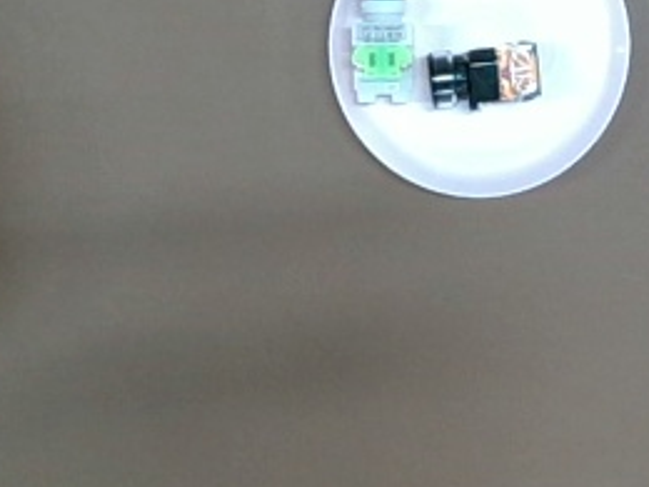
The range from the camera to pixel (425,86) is 24 inches.
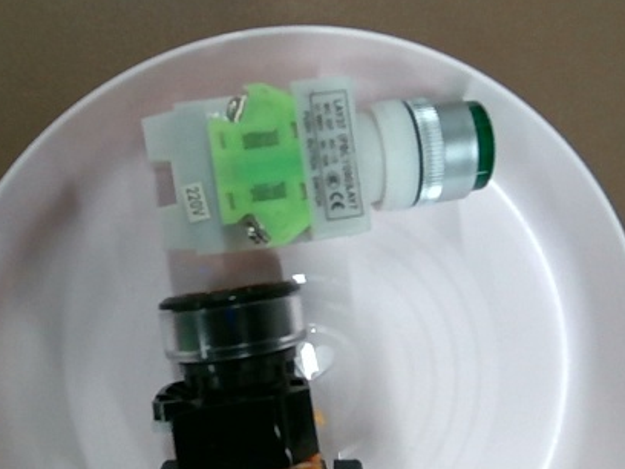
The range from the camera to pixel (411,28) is 7 inches.
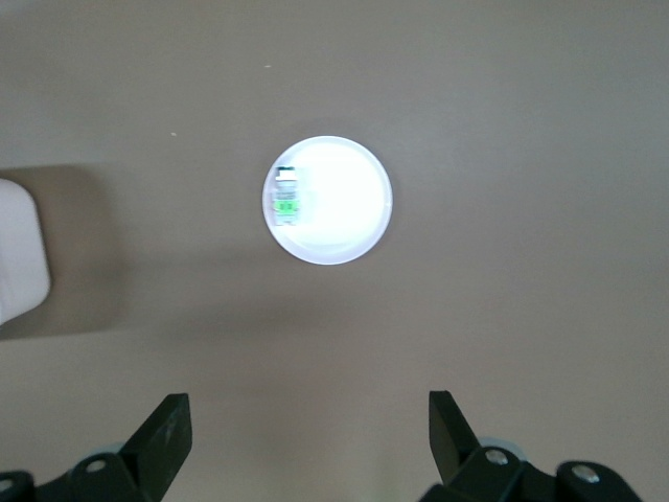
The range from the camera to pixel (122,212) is 24 inches.
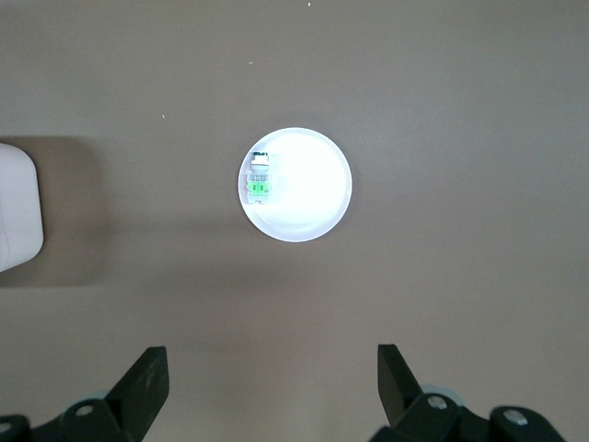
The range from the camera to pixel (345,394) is 25 inches.
